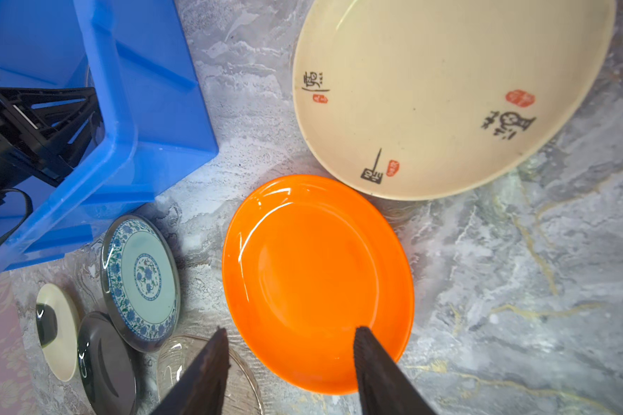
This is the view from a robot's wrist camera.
Splitting the photo down the middle, which half would be safe to throw away if the teal-patterned plate @ x=139, y=275 is needed, right or left?
Answer: right
If this photo were placed immediately to the left of another photo, would the teal-patterned plate @ x=139, y=275 be closer to the join than to this photo's outer edge?
Answer: no
